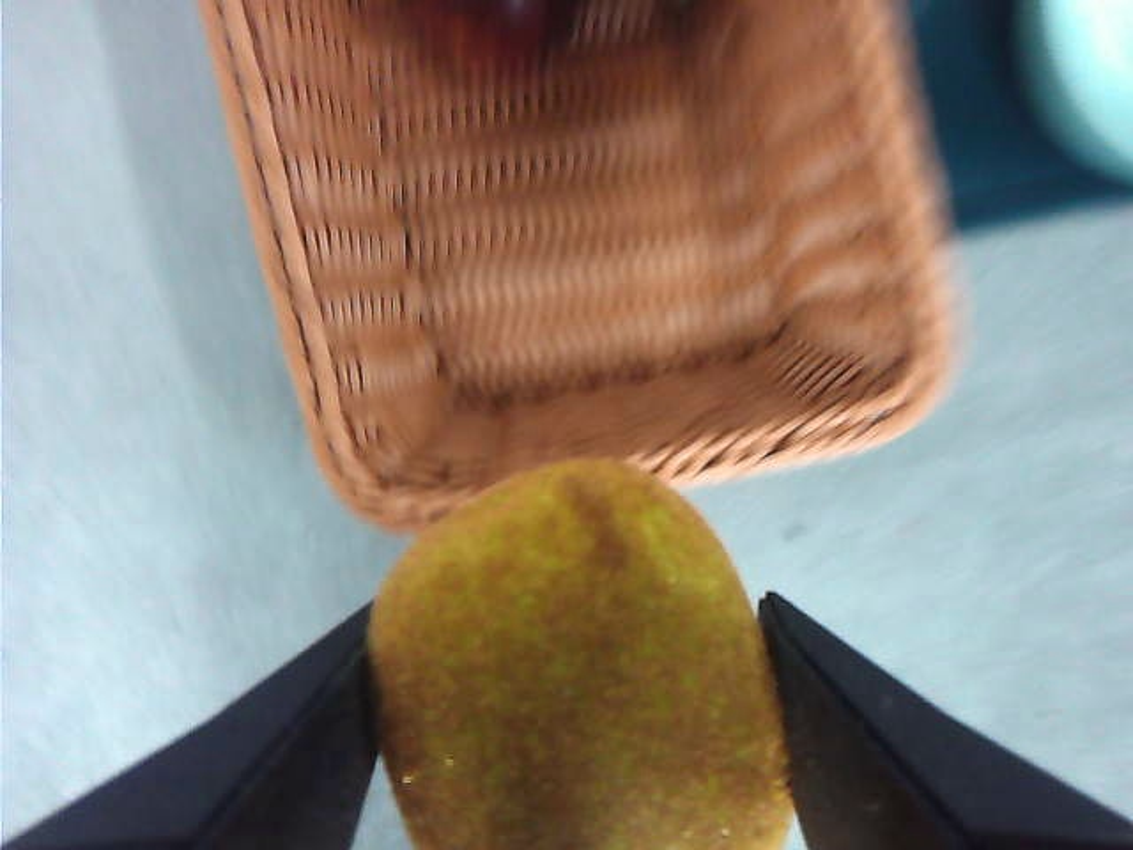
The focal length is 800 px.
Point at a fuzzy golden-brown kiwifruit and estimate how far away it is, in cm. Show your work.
Position in the image: (578, 664)
Edges: (370, 655), (765, 655)
Apparent size = 765 - 370 = 395 px
True size ≈ 5.2 cm
Distance = focal length * true size / apparent size = 800 * 5.2 / 395 = 10.5 cm
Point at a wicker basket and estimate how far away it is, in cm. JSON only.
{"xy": [585, 268], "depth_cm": 29.2}
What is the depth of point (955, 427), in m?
0.308
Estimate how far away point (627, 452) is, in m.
0.243
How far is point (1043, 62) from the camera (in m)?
0.299
